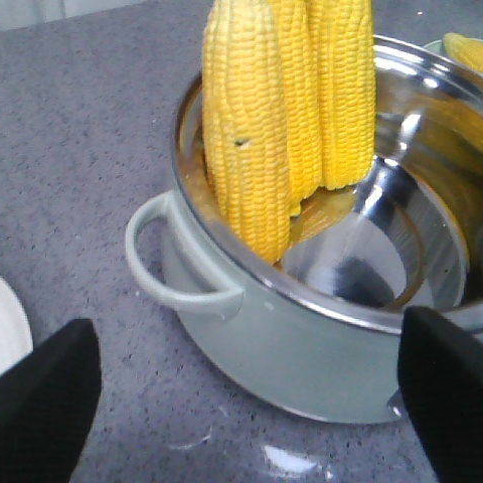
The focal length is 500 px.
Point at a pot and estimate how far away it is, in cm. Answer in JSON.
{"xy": [459, 223], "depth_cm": 36.6}
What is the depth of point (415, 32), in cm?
65.3
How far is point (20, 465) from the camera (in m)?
0.075
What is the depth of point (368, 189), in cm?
40.2
